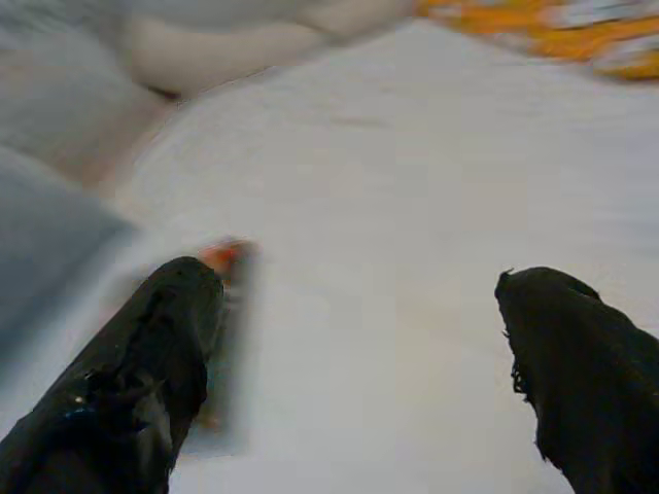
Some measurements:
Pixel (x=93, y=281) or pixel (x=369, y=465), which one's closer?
pixel (x=369, y=465)
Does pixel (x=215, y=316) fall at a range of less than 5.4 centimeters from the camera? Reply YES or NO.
NO.
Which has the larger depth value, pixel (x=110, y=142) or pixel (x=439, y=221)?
pixel (x=110, y=142)
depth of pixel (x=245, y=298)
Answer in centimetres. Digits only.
37.8
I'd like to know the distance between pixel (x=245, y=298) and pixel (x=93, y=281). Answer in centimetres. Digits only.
20.3
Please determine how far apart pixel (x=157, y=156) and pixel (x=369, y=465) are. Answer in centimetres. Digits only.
77.9
